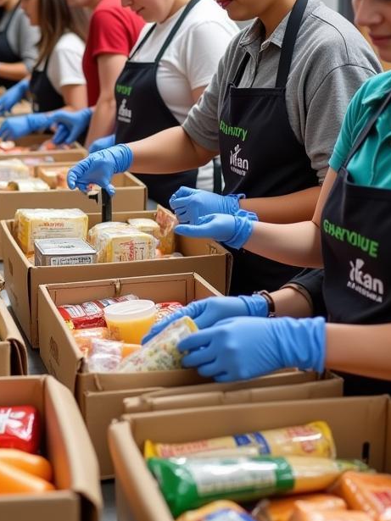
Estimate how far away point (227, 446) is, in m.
1.160
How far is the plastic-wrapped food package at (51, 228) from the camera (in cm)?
209.4
